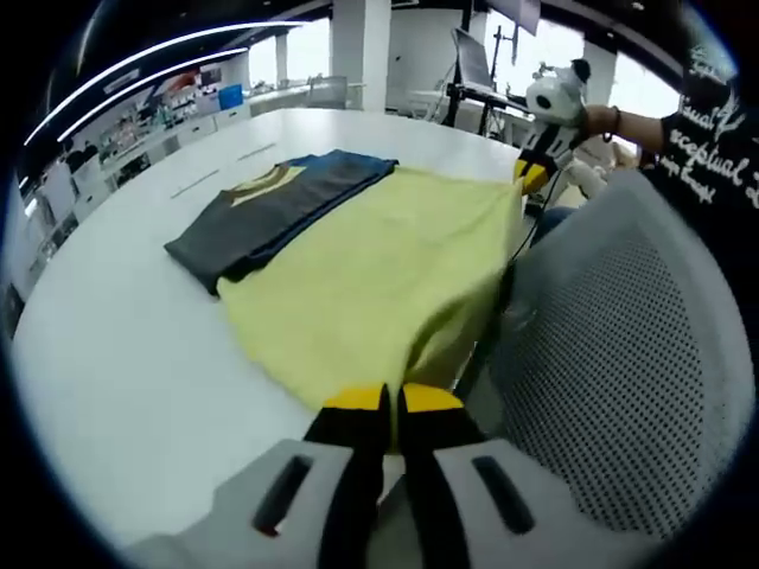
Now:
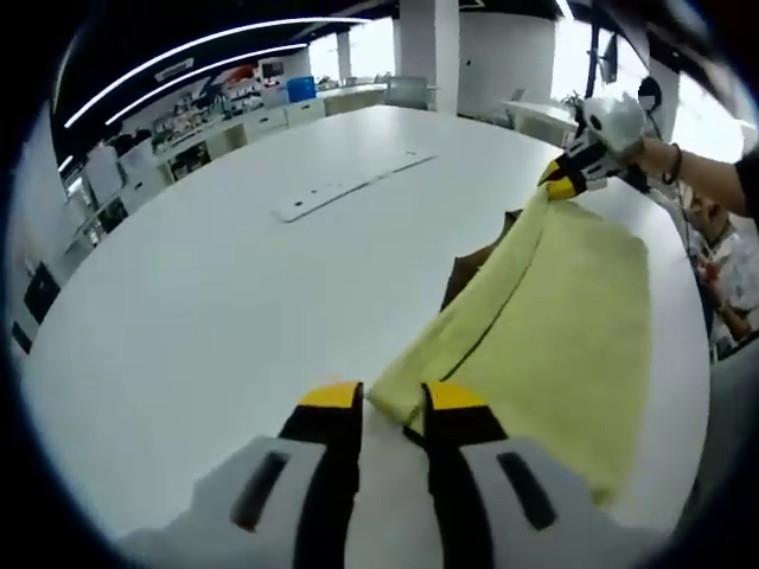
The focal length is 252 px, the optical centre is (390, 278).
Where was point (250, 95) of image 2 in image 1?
[190, 103]
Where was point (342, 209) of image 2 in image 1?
[197, 186]
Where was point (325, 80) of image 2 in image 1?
[261, 84]
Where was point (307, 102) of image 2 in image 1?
[235, 109]
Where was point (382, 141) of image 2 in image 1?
[251, 140]
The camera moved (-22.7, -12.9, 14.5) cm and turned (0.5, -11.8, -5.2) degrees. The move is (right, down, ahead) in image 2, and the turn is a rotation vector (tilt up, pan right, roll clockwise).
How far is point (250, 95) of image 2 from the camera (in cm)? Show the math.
Match in image 1: (190, 103)
Lens distortion: too large to triangulate
Depth ≈ 371.3 cm
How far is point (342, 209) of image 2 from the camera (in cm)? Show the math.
Match in image 1: (197, 186)
Lens distortion: too large to triangulate
Depth ≈ 29.5 cm
